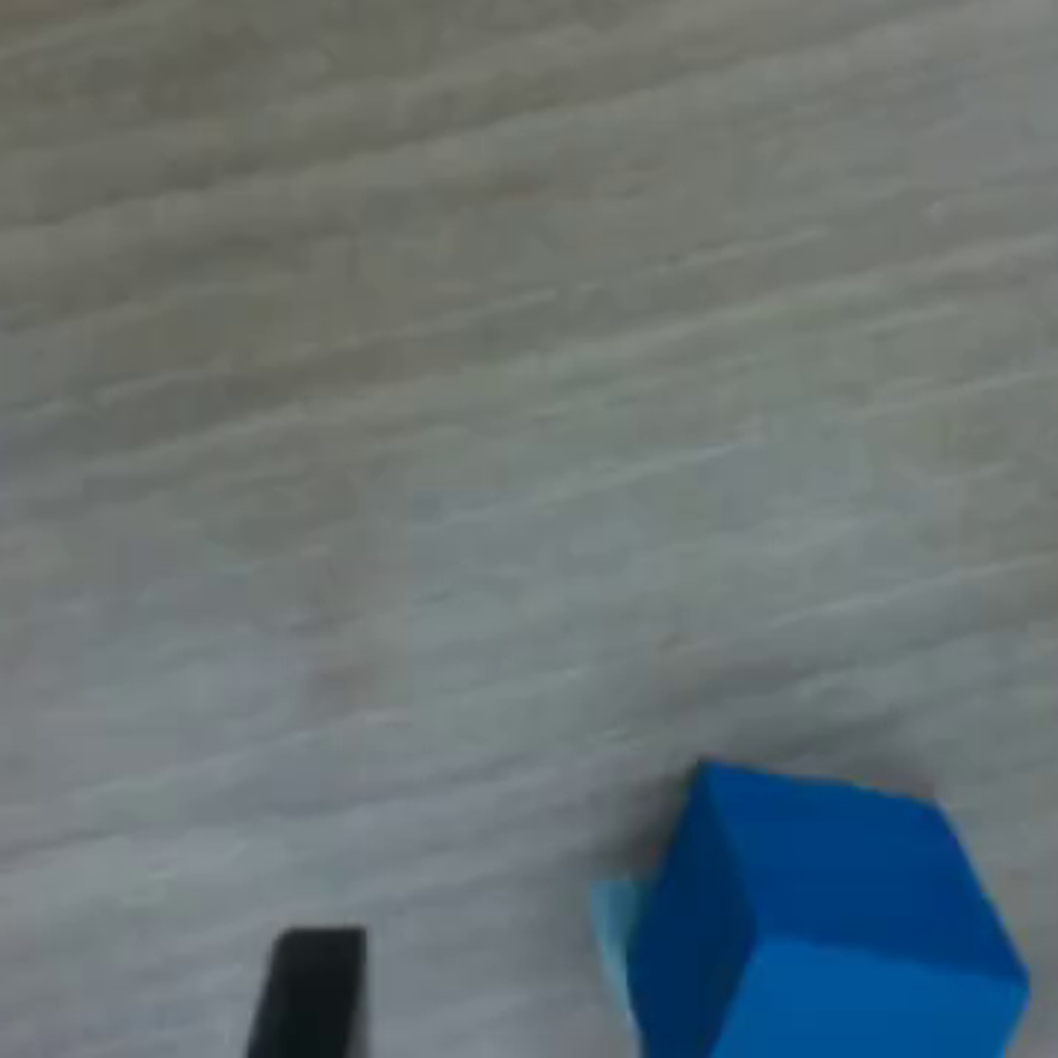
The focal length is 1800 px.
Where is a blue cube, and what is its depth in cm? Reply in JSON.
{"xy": [820, 923], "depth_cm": 15.3}
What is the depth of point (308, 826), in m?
0.172
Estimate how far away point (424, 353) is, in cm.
15.5
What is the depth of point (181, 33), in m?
0.143
